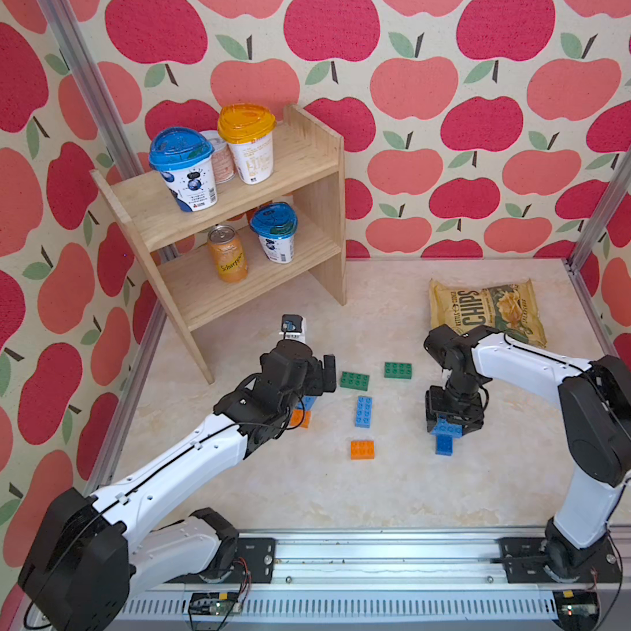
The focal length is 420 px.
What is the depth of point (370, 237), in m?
1.219
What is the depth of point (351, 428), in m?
0.919
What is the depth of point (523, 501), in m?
0.823
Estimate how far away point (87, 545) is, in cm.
46.5
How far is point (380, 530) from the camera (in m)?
0.805
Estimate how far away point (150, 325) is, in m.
1.154
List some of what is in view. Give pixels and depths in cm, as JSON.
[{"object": "orange square lego brick", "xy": [360, 449], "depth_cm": 87.1}, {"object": "orange soda can", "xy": [227, 250], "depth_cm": 81.8}, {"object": "orange lid yogurt cup", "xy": [254, 162], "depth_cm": 72.2}, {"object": "pink yogurt cup behind", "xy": [227, 173], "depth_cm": 76.0}, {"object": "aluminium front rail", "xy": [339, 576], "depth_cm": 74.9}, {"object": "wooden two-tier shelf", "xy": [309, 181], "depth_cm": 78.5}]
